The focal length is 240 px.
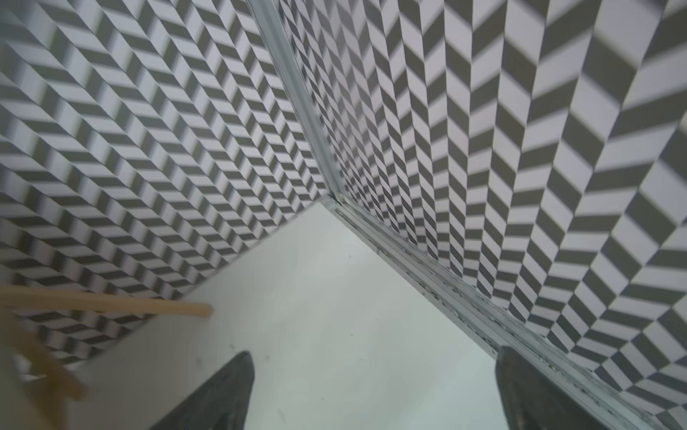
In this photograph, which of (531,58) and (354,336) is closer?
(531,58)

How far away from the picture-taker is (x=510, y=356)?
0.248 ft

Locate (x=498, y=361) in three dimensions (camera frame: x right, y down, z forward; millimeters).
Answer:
(48, 43, 80)

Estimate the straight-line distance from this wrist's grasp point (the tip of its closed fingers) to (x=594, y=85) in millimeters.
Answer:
193

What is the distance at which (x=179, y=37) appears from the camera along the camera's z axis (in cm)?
33.3

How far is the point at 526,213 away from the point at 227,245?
51.9 cm

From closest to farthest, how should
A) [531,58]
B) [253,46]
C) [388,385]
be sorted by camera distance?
1. [531,58]
2. [388,385]
3. [253,46]

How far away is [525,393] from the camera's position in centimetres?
6.4

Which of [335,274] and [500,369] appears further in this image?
[335,274]

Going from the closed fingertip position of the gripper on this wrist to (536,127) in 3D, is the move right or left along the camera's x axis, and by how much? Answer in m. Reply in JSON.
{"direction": "right", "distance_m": 0.134}

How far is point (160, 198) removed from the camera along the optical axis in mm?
404

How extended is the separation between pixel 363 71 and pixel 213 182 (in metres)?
0.325

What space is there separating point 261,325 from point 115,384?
0.802 feet

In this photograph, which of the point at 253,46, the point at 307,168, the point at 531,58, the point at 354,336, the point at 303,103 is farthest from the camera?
the point at 307,168

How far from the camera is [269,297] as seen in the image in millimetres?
425

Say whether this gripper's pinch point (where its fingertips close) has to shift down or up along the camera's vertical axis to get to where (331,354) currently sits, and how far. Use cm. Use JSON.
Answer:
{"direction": "down", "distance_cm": 11.7}

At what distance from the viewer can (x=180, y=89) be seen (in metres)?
0.358

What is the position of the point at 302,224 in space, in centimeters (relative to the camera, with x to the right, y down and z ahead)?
(-11.9, 0.6, 55.2)

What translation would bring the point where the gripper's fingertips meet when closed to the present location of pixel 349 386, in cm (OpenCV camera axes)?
(-0.6, 13.6, 19.7)

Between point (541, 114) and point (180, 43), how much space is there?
1.447ft

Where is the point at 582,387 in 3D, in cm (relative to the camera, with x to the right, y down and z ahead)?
(26.5, 18.0, 27.8)

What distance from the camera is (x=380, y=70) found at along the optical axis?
277 millimetres

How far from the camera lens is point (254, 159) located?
467mm

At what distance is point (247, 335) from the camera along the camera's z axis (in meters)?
0.381

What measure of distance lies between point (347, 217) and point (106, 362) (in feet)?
1.633

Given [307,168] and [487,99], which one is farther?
[307,168]

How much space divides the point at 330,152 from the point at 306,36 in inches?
7.95
